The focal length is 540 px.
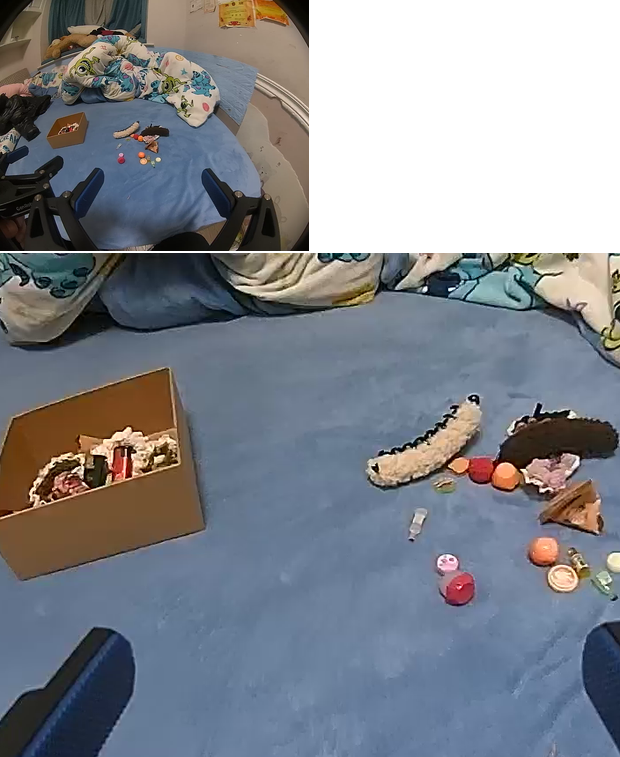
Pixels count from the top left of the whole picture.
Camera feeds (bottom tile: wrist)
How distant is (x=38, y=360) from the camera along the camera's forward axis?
0.82 metres

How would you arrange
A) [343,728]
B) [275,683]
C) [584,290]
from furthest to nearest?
[584,290] → [275,683] → [343,728]

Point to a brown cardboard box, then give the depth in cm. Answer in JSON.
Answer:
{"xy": [94, 525], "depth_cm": 45.5}

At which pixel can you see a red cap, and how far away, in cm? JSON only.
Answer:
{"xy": [458, 587], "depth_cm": 39.1}

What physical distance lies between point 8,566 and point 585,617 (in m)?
0.53

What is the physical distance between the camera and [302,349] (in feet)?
2.32

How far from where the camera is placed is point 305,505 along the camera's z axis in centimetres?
49.8

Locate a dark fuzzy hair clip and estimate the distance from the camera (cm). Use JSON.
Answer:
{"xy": [565, 437], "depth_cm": 46.8}

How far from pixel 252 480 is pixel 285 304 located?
370 millimetres

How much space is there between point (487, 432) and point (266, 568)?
0.27 metres

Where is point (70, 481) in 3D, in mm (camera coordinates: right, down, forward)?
(-234, -20, 494)

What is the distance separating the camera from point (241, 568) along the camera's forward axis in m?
0.46

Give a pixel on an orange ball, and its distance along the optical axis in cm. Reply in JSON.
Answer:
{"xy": [542, 552], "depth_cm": 40.1}

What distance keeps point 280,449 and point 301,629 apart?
21.9 centimetres

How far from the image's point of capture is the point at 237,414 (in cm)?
62.0

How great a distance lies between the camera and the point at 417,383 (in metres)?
0.62

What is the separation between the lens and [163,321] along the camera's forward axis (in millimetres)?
810

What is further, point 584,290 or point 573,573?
point 584,290

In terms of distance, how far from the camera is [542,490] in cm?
44.6

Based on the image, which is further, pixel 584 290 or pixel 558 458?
pixel 584 290

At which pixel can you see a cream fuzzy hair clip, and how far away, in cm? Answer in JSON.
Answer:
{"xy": [425, 455], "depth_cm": 48.8}

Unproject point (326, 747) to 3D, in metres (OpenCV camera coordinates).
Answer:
(0.008, 0.161, 0.335)
